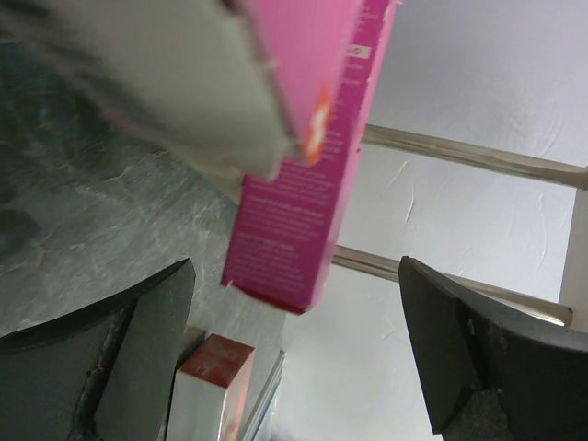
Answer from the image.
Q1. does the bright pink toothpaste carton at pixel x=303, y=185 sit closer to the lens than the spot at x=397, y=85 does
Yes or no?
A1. yes

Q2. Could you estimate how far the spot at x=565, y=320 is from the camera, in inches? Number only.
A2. 14.5

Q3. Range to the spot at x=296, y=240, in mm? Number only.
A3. 112

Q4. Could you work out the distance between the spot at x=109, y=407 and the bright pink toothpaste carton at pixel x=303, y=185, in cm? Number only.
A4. 7.6

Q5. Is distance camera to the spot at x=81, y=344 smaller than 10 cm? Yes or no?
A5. yes

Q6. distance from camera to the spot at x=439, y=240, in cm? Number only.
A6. 57.9

